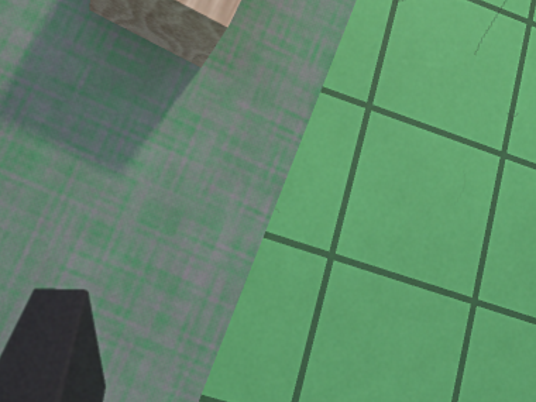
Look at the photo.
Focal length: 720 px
fingertip plane to the point at <206, 274>: 77 millimetres.
L/R offset from the jaws to the point at <206, 274>: Left: 39 millimetres.
